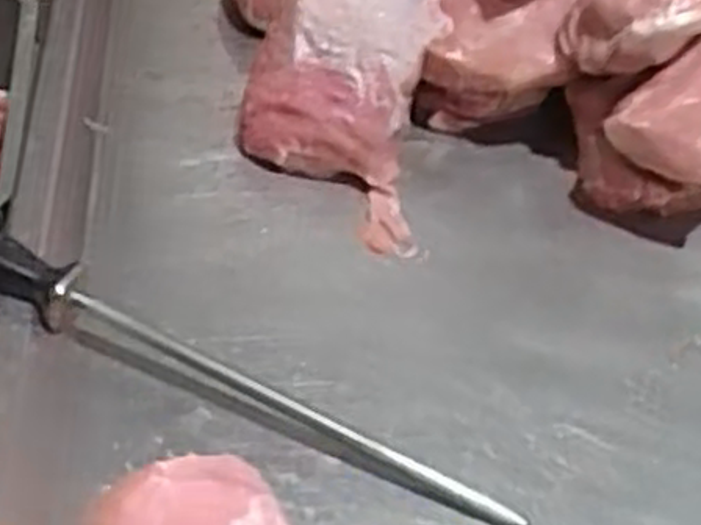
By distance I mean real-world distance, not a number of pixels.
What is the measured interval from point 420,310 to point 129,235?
0.707 feet

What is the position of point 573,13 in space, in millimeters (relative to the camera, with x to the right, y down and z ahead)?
(180, -202, 916)

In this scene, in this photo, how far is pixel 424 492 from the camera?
2.181ft

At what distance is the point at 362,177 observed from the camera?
0.862 metres

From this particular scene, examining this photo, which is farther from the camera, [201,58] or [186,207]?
[201,58]

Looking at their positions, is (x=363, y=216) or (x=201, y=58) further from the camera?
(x=201, y=58)

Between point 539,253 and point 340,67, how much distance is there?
210 mm

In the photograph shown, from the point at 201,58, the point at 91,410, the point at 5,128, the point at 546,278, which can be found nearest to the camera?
the point at 91,410

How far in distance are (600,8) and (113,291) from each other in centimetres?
45.1

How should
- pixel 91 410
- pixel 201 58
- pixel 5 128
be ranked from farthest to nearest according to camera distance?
1. pixel 5 128
2. pixel 201 58
3. pixel 91 410

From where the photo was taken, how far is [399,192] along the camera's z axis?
870 millimetres

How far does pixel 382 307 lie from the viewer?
779 mm

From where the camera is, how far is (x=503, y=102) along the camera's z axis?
3.070 ft

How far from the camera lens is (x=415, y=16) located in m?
0.912

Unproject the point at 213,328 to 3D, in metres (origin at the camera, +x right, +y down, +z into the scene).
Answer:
(-0.090, 0.044, 0.737)

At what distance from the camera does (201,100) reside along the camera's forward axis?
94.9 cm

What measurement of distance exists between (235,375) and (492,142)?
37.3cm

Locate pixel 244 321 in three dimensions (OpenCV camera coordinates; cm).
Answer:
(-7.0, 3.9, 74.3)

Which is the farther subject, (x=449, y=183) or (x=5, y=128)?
(x=5, y=128)

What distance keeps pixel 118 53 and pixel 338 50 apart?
0.223 meters

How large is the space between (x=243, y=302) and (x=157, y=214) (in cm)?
11.3

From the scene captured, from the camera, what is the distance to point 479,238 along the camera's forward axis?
2.823 feet

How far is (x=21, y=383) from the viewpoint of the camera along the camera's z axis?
0.666m
